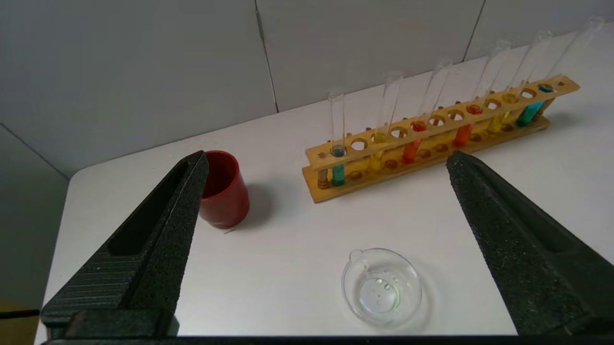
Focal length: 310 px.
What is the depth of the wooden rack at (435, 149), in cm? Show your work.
Real size: about 42.4 cm
Opposite edges: (305, 178), (577, 90)
Size in pixels = sqrt((577 - 305)^2 + (178 - 90)^2) = 286 px
Distance = focal length * real size / size in pixels = 310 * 42.4 / 286 = 46.0 cm
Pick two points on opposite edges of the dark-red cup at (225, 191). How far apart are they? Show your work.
Real size: about 10.9 cm
Opposite edges: (222, 228), (230, 153)
Size in pixels = sqrt((230 - 222)^2 + (228 - 153)^2) = 75 px
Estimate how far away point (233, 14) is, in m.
0.44
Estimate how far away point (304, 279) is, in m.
0.40
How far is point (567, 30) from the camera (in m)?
0.67
